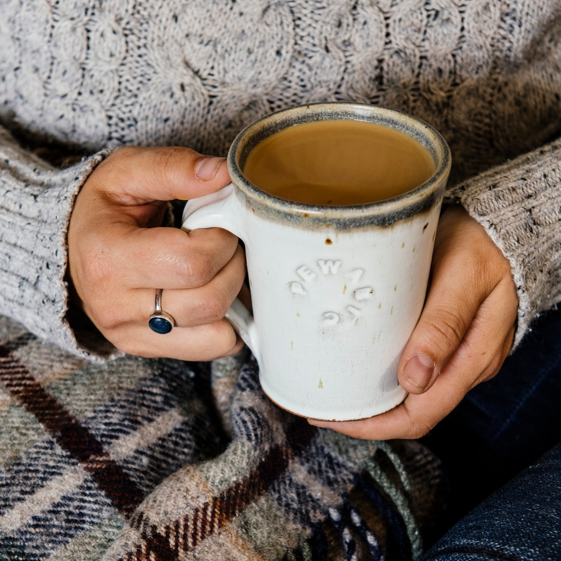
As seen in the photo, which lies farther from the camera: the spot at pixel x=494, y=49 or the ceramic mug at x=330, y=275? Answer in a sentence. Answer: When the spot at pixel x=494, y=49 and the ceramic mug at x=330, y=275 are compared by camera distance, the farther is the spot at pixel x=494, y=49.
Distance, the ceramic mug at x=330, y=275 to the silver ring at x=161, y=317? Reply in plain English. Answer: Straight-line distance, the ceramic mug at x=330, y=275 to the silver ring at x=161, y=317: 3.5 inches.
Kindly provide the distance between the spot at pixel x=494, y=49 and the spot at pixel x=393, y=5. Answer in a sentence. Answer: The Euclidean distance from the spot at pixel x=494, y=49 to the spot at pixel x=393, y=5 measures 2.6 inches.
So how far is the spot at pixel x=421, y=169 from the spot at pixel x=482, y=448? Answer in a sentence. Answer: A straight line from the spot at pixel x=421, y=169 to the spot at pixel x=482, y=448 would be 8.3 inches long.
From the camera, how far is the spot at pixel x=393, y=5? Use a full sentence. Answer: The distance between the camera and the spot at pixel x=393, y=5 comes out to 17.2 inches.
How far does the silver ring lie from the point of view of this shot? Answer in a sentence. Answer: The silver ring lies at roughly 13.8 inches from the camera.
